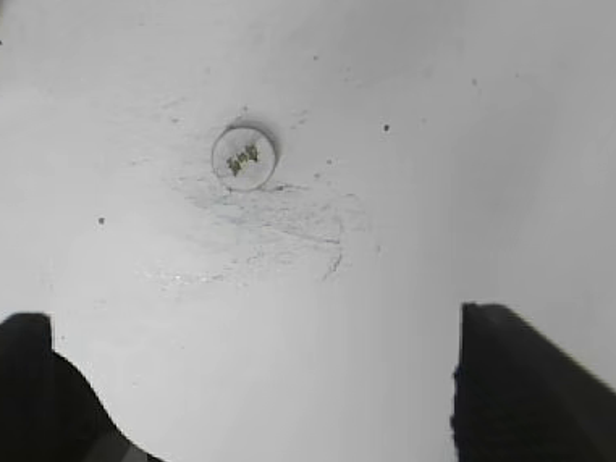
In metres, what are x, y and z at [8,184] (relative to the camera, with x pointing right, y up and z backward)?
(-0.139, 0.021, -0.363)

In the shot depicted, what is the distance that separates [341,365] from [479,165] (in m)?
0.114

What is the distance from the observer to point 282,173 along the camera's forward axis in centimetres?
36.9

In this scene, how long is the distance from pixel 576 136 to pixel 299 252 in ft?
0.453

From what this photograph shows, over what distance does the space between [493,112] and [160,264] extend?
17.0 cm

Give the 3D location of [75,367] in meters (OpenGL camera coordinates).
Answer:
(-0.112, -0.066, -0.379)

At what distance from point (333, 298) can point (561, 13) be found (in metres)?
0.167

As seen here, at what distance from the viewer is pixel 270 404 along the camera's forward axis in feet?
1.254

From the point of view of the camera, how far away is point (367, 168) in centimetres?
37.1

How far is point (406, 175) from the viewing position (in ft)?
1.220

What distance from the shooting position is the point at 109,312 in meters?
0.373

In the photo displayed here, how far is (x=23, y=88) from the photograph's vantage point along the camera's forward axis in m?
0.358

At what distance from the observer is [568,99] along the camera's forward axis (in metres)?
0.371

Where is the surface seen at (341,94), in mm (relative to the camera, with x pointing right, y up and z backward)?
(16, 63, -366)

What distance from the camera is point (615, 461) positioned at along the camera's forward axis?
8.1cm

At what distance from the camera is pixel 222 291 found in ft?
1.228

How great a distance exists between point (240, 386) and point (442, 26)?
0.633ft

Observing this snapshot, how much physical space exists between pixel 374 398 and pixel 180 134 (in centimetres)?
15.5
